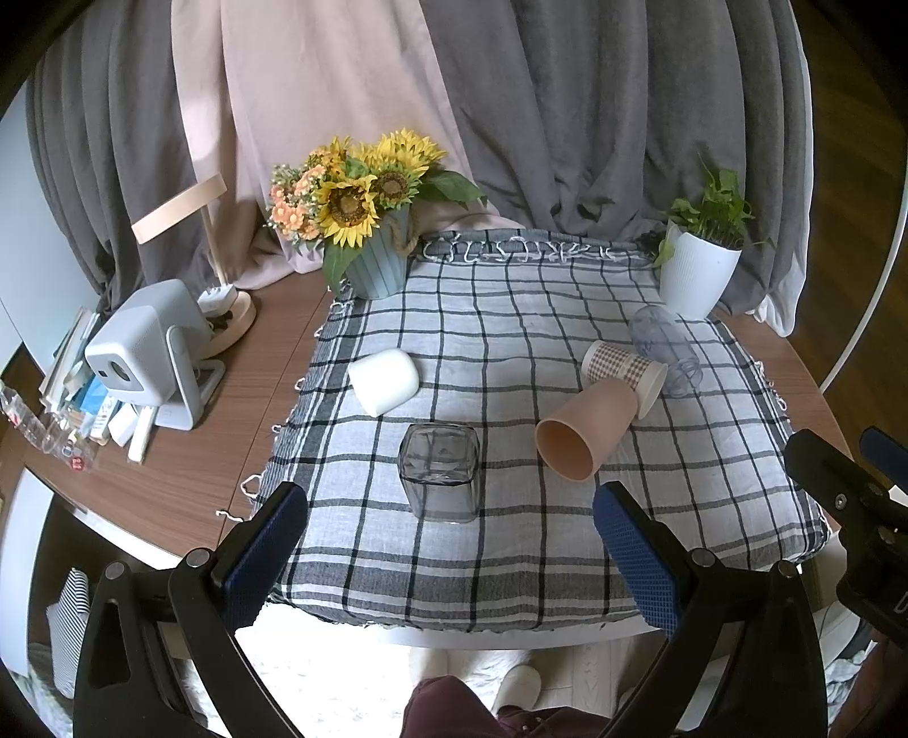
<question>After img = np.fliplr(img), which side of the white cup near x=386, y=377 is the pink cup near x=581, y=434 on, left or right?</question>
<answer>Left</answer>
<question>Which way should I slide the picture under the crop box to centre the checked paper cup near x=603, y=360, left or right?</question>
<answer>Left</answer>
